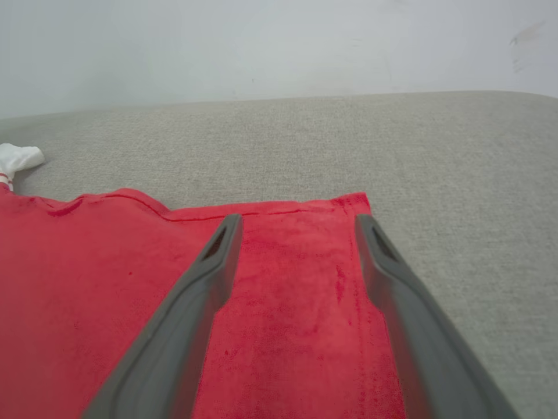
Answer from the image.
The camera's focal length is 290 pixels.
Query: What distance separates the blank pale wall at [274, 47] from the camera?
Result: 18.0 in.
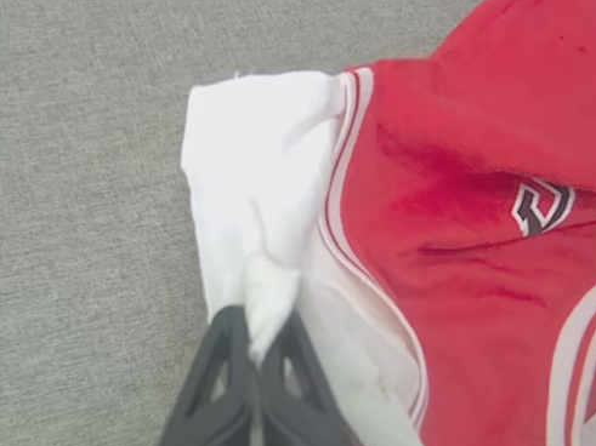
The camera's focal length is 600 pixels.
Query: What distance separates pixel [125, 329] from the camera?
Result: 8.0 in.
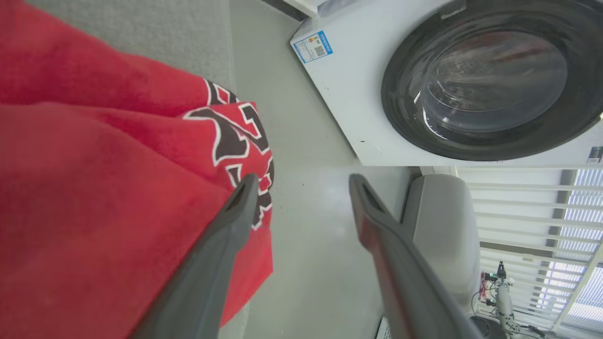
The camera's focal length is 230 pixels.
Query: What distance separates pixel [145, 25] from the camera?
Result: 5.1 in.
